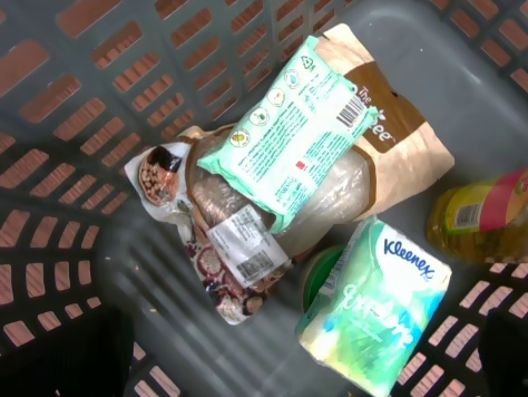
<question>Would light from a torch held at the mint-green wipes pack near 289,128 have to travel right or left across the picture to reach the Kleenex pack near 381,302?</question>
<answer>Right</answer>
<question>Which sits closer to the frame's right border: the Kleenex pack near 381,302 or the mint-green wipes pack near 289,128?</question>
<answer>The Kleenex pack</answer>
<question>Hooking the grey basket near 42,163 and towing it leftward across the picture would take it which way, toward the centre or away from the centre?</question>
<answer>Away from the centre</answer>
